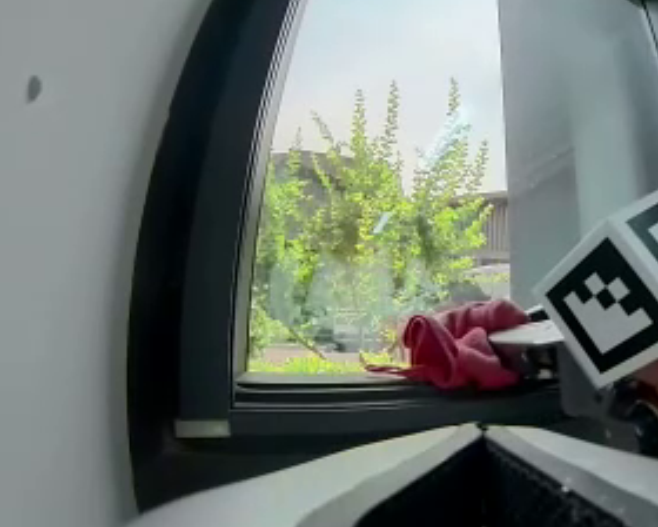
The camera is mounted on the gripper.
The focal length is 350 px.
In terms of distance from the camera, does the surface at (262, 97) exceed the surface at (612, 417)? Answer yes or no.
yes

Find the depth of the surface at (440, 363). Roughly is fine. Spell it out.
twenty-six centimetres

How much distance lies between the surface at (337, 427) and the surface at (262, 97), point to point? Roughly is fine. Spell it out.
twenty-two centimetres

Say how far the surface at (612, 417) is from the surface at (548, 424). Roughly is fine. Spell it out.
ten centimetres

I'd like the distance from the camera to the surface at (262, 417). Roughly is fine. Spell it out.
twenty-one centimetres

How far off is the surface at (262, 417) from the surface at (440, 363)? Roughly is fine. Spell it out.
thirteen centimetres

